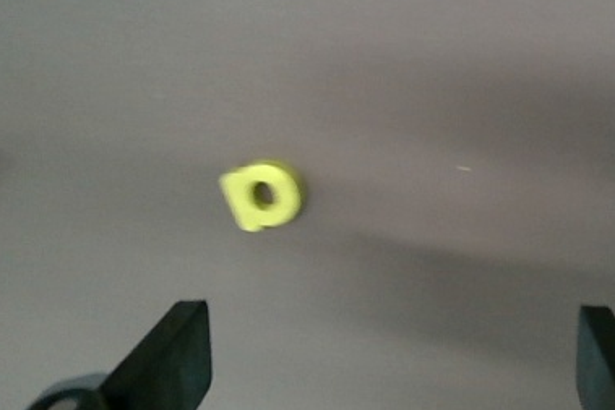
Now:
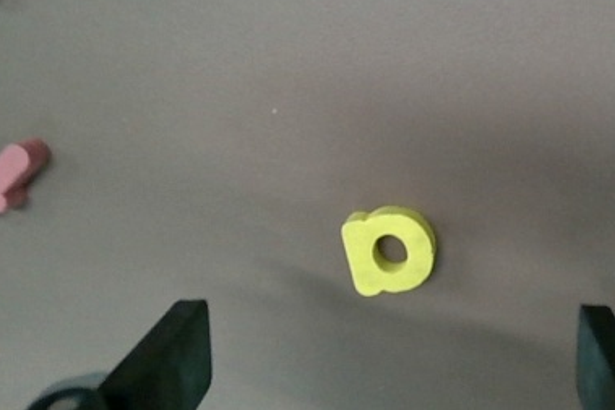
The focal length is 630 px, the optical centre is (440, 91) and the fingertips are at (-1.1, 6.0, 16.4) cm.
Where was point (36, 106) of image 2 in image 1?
out of view
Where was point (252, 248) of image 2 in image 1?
[158, 205]
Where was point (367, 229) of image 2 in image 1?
[241, 179]
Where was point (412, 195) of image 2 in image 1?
[300, 147]
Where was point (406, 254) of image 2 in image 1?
[277, 196]
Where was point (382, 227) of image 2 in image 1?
[253, 176]
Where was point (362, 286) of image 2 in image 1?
[246, 224]
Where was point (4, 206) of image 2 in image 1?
out of view
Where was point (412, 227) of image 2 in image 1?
[279, 174]
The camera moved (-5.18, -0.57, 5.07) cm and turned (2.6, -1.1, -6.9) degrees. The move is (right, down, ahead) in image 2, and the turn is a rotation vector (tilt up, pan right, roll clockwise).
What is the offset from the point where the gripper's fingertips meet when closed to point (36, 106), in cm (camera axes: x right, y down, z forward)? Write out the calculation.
Same point in image 1: out of view, so can't triangulate
Estimated depth ~ 19.1 cm
Right of the camera ~ -12.4 cm
Down from the camera ~ 0.4 cm
Offset = (right, down, depth) - fingertips = (-12.4, 0.4, 19.1) - (-1.1, 6.0, 16.4) = (-11.3, -5.6, 2.7) cm
Between the fingers? no
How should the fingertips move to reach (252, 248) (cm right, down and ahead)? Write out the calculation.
Same point in image 1: (158, 205)
Lens distortion: small
Corrected for the turn = (158, 205) rotated by (-2.6, 1.1, 6.9) degrees = (157, 199)
Disparity in x = 157 - 252 = -95 px
Pixels from centre = 157 - 440 = -283 px
Depth = (focal length * move right - pixels from centre * move ahead) / disparity = (630 * (-5.18) - (-283) * 5.07) / (-95) = (-3263.4 - (-1434.81)) / (-95) = -1828.59 / (-95) = 19.2 cm
Right of the camera = (x - centre x) * depth / focal length = (252 - 440) * 19.2 / 630 = -5.7 cm
Down from the camera = (y - centre y) * depth / focal length = (248 - 91) * 19.2 / 630 = 4.8 cm
Offset = (right, down, depth) - fingertips = (-5.7, 4.8, 19.2) - (-1.1, 6.0, 16.4) = (-4.6, -1.2, 2.8) cm
Between the fingers? no
